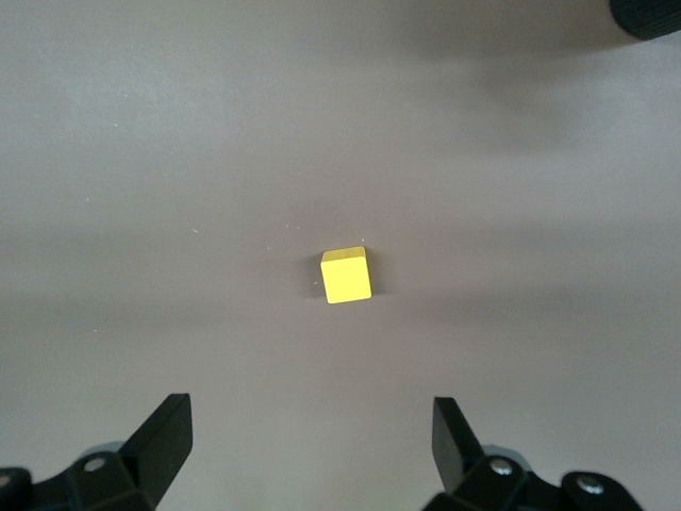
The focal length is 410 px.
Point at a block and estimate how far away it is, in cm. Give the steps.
Pixel: (347, 277)
Endpoints: (342, 249), (350, 302)
Size in the image = √((350 - 342)² + (302 - 249)²) = 54 px
Actual size ≈ 6.1 cm
Distance = focal length × actual size / size in the image = 410 × 6.1 / 54 = 46.3 cm
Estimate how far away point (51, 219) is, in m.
0.491
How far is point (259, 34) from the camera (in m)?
0.434
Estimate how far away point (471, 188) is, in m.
0.474
